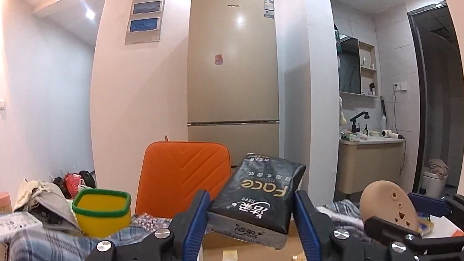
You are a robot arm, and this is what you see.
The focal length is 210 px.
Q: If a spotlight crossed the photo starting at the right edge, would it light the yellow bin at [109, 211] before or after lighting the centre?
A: after
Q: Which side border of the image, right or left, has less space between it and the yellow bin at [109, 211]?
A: left
